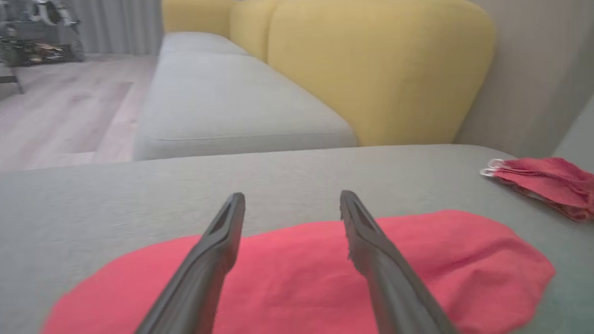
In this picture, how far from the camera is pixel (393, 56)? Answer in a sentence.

The camera sees pixel (393, 56) at a depth of 62 centimeters.

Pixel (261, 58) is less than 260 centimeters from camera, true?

Yes

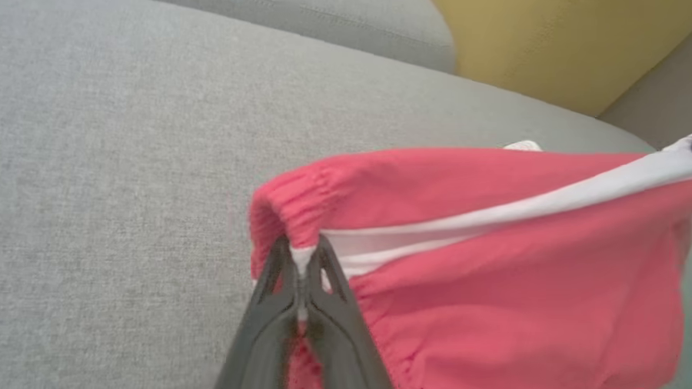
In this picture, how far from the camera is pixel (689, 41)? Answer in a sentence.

The camera sees pixel (689, 41) at a depth of 70 centimeters.

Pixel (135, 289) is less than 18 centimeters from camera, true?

Yes

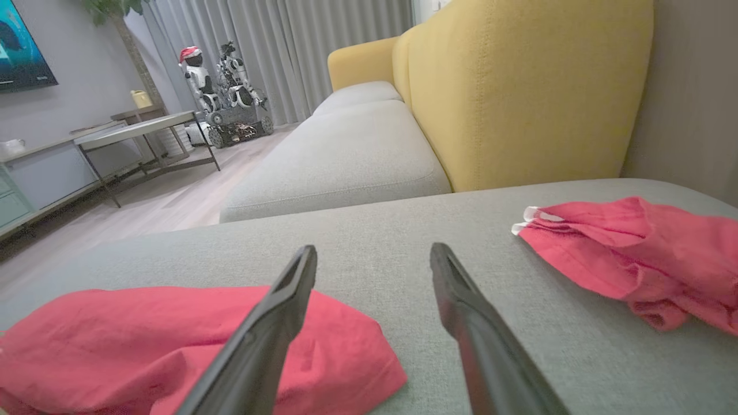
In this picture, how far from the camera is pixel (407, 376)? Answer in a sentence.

The camera sees pixel (407, 376) at a depth of 20 centimeters.

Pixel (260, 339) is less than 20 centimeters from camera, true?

Yes

